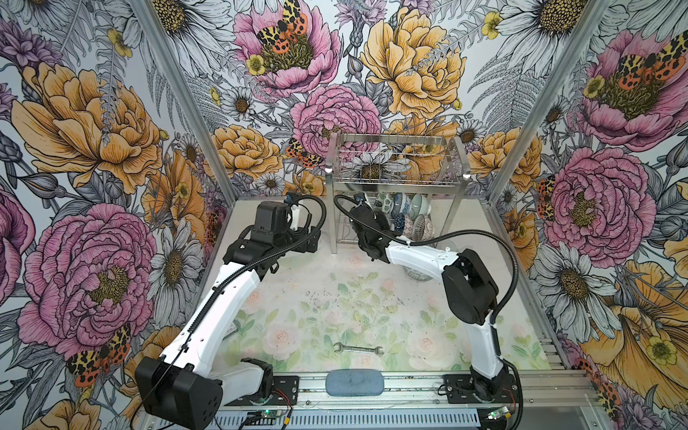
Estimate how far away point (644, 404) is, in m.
0.639
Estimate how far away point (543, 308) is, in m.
0.958
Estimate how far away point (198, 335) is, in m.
0.417
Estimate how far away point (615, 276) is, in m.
0.707
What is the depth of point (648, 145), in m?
0.625
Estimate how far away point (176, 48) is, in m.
0.800
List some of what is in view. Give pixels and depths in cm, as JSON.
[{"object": "blue floral porcelain bowl", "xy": [406, 201], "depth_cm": 105.4}, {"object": "mint green glazed bowl", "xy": [420, 205], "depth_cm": 105.2}, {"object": "blue grey oval sponge", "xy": [338, 383], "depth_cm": 74.5}, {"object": "aluminium front rail", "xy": [540, 389], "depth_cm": 78.3}, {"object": "steel open-end wrench", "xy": [342, 347], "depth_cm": 82.2}]
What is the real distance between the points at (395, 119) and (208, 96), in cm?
64.5
